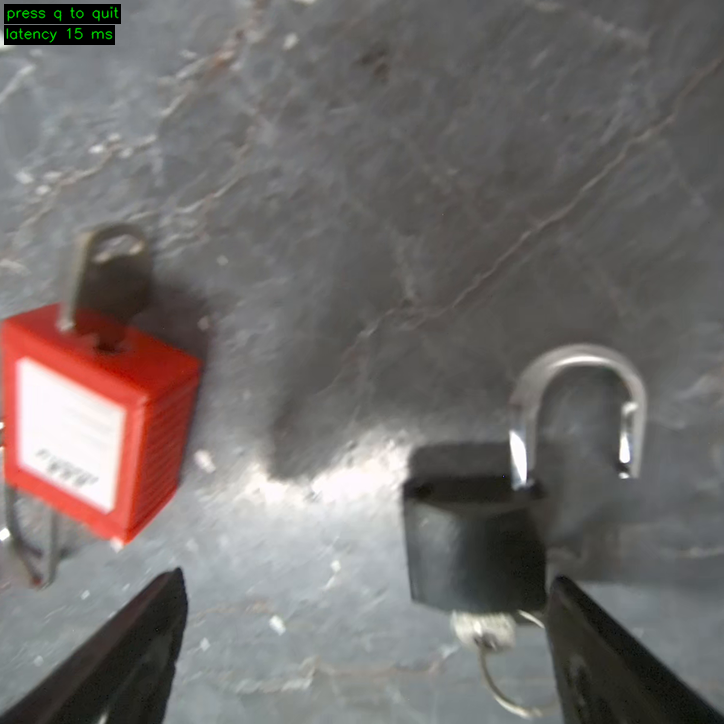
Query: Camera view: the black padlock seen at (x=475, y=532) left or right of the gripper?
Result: I'm going with right.
